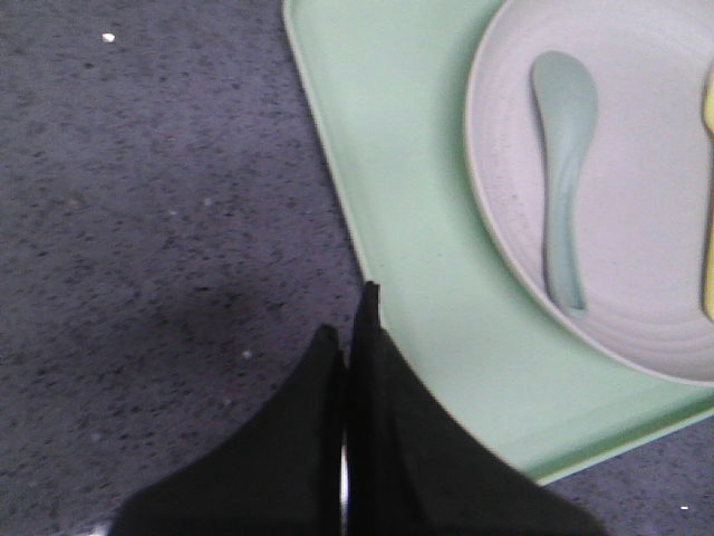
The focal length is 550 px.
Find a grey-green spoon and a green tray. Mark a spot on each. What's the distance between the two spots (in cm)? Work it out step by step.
Grey-green spoon: pixel (566, 94), depth ~ 27.9 cm
Green tray: pixel (551, 404), depth ~ 25.8 cm
Difference across the image ~ 15.2 cm
Depth difference = 27.9 - 25.8 = 2.1 cm
Distance = sqrt(difference across the image**2 + depth difference**2) = sqrt(15.2**2 + 2.1**2) = 15.3 cm
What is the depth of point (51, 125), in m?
0.24
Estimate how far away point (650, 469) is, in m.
0.27
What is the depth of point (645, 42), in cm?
31.4
